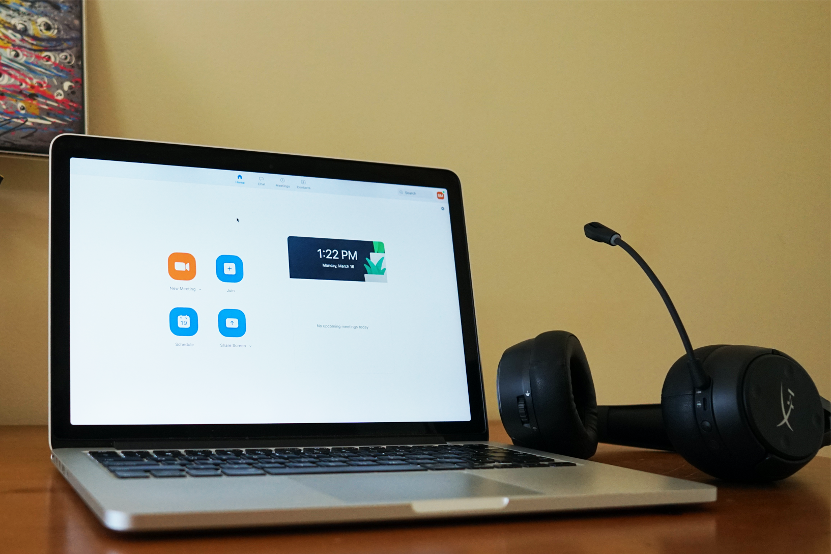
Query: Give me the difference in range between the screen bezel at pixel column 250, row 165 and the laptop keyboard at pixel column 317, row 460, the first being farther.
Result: About 5.7 inches.
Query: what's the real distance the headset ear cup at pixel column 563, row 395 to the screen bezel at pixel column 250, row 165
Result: About 10.7 inches.
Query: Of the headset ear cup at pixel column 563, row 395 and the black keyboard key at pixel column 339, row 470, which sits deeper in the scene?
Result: The headset ear cup.
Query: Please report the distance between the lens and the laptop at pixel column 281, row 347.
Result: About 26.0 inches.
